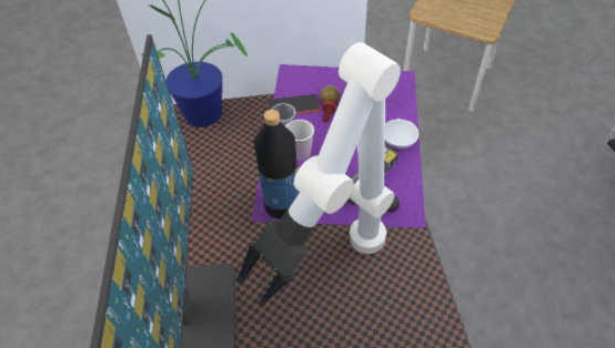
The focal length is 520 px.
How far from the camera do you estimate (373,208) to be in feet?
3.524

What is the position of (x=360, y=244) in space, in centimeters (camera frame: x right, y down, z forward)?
(12.2, 16.1, 119.7)

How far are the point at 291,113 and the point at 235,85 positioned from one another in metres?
0.472

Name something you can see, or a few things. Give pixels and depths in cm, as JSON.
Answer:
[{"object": "bowl", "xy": [401, 133], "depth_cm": 144.9}, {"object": "monitor", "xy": [154, 275], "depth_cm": 85.4}, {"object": "cup", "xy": [301, 133], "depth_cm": 140.2}, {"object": "bottle", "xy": [276, 164], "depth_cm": 112.8}]

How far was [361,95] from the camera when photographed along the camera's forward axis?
0.789 metres

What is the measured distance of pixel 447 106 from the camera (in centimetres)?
270.1

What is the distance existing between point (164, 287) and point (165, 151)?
9.69 inches

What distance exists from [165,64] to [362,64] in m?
1.090

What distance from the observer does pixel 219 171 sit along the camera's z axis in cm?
139.2

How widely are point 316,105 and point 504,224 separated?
1.178m

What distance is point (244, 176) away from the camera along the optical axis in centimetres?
137.8

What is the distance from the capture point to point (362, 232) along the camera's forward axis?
1186 mm

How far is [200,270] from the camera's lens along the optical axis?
47.29 inches

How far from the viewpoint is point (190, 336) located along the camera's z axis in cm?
110.8

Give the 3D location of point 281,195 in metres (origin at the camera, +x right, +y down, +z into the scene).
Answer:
(-0.058, 0.049, 1.215)
